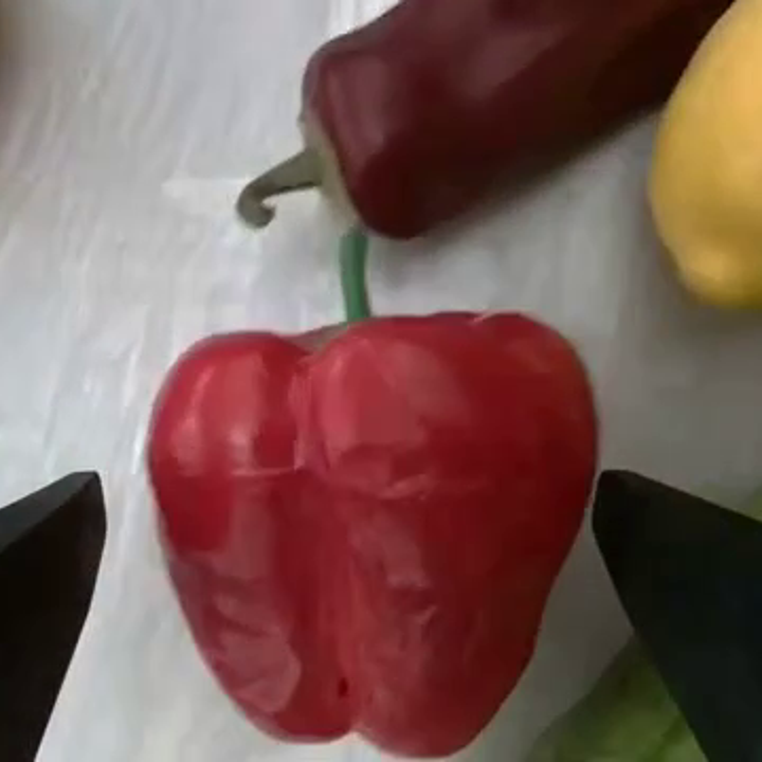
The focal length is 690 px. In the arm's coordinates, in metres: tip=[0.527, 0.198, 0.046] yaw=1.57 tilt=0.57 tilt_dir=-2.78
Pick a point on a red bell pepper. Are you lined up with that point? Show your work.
Red bell pepper: pixel (375, 519)
Going straight down, the gripper lands at: (349, 507)
Offset right in the picture ≈ 0.006 m
Offset up in the picture ≈ -0.002 m
Picture right, in the arm's axes = (cos(yaw), sin(yaw)) = (cos(1.57), sin(1.57)) = (0.001, 1.000)
Picture up, in the arm's axes = (-sin(yaw), cos(yaw)) = (-1.000, 0.001)
Move = offset right * picture right + offset up * picture up = 0.006 * (0.001, 1.000) + (-0.002) * (-1.000, 0.001) = (0.002, 0.006) m
New position = tip + move = (0.527, 0.198) + (0.002, 0.006) = (0.529, 0.204) m
Length of the move = sqrt(0.002^2 + 0.006^2) = 0.006 m
Lined up (within 0.02 m)? 0.006 < 0.02, so yes
